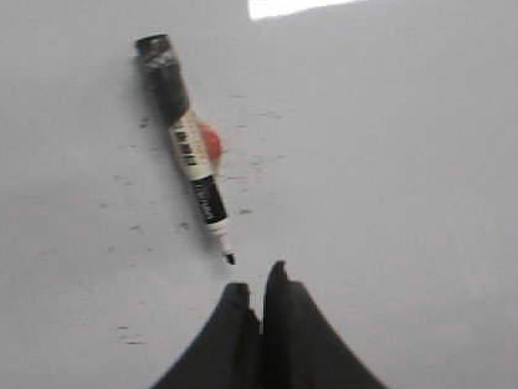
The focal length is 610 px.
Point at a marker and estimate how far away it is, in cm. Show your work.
Pixel: (160, 62)
Edge pixels: (151, 37), (227, 261)
Size in the image = √((227 − 151)² + (261 − 37)²) = 237 px
Real size ≈ 13.7 cm
Depth = focal length × real size / size in the image = 610 × 13.7 / 237 = 35.3 cm
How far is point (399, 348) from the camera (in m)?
0.413
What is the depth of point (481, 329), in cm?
41.3
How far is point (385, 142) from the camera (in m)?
0.380
